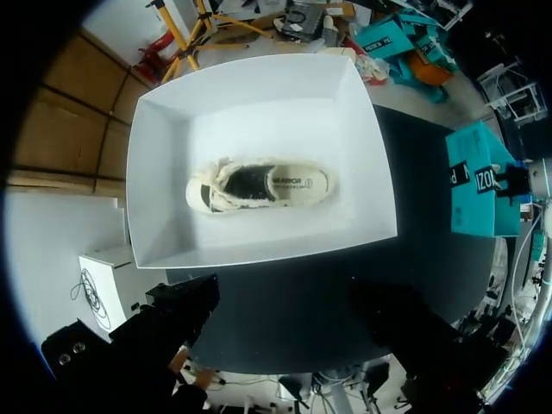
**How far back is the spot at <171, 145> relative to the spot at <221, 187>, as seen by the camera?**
54 mm

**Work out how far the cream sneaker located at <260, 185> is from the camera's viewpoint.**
263 mm

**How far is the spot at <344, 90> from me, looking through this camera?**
269 mm

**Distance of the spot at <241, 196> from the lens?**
264 mm

